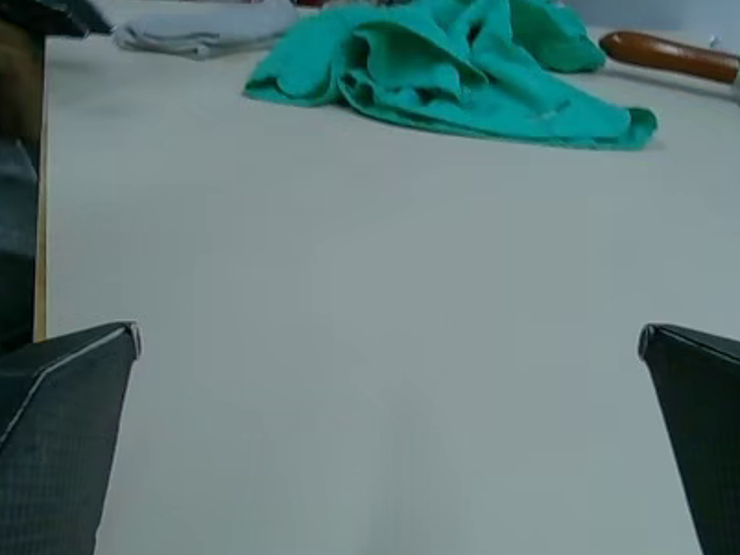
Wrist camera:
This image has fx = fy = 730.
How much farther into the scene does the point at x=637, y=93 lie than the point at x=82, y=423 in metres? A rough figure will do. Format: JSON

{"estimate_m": 0.57}

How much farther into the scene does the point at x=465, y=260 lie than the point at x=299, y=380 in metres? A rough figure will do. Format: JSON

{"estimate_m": 0.09}

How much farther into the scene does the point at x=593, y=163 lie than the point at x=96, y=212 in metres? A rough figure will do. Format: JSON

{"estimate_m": 0.14}

